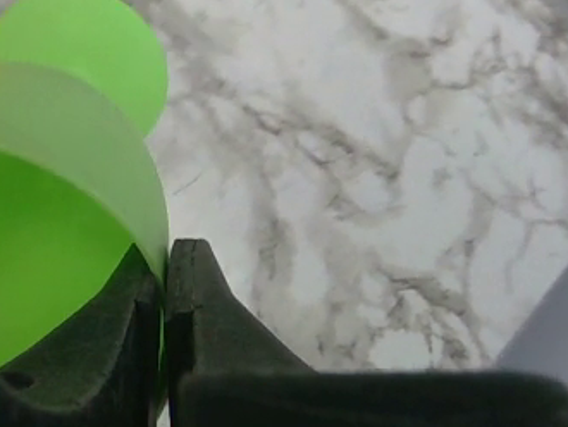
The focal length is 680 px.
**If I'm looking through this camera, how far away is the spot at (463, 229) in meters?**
The depth is 0.518 meters.

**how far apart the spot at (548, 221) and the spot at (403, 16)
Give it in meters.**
About 0.205 meters.

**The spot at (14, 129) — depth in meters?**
I'd say 0.114 meters.

